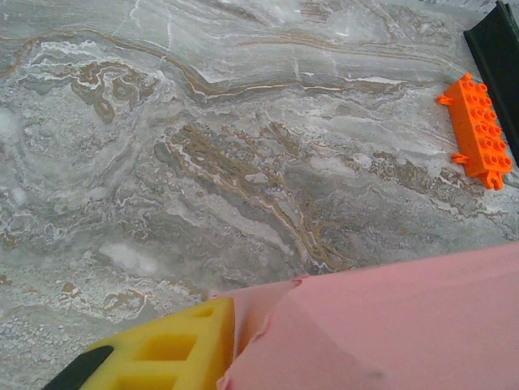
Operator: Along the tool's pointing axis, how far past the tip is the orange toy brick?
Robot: approximately 20.0 cm
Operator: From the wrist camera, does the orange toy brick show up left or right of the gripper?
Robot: right
